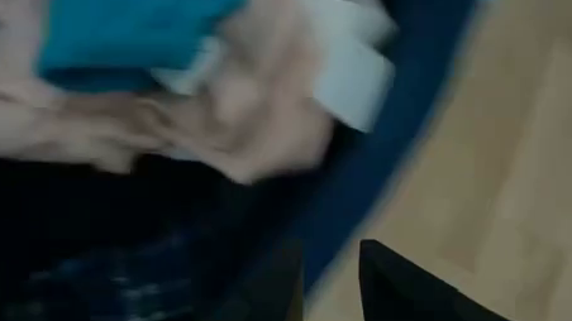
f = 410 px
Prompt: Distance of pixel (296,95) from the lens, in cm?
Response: Roughly 21.4 cm

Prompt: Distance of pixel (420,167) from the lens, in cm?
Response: Roughly 42.0 cm

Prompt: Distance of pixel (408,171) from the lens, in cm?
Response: Roughly 41.7 cm

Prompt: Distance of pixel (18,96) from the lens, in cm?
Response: Roughly 19.8 cm

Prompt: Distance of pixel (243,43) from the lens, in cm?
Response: Roughly 20.0 cm

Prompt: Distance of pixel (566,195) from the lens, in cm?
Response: Roughly 43.2 cm

